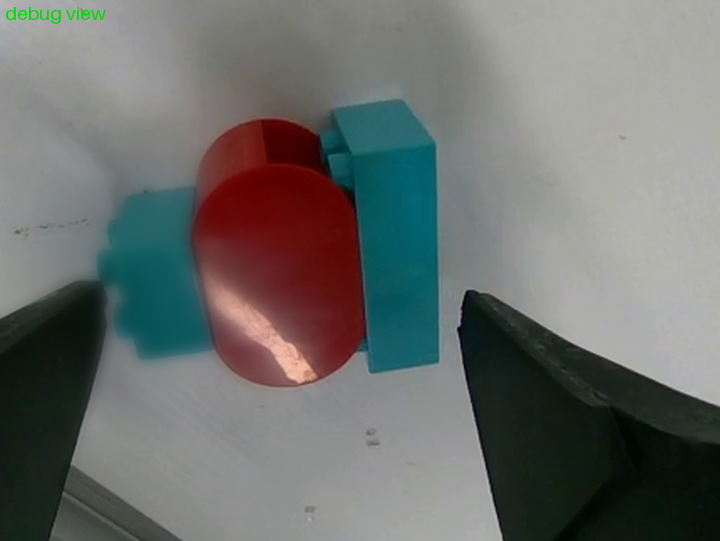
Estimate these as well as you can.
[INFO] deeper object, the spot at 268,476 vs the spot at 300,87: The spot at 268,476
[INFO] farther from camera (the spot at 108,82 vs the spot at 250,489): The spot at 250,489
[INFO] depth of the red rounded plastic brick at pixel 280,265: 0.15 m
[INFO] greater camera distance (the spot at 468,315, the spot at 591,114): The spot at 591,114
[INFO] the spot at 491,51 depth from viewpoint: 0.17 m
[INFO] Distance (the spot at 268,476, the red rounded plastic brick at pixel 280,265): 0.11 m
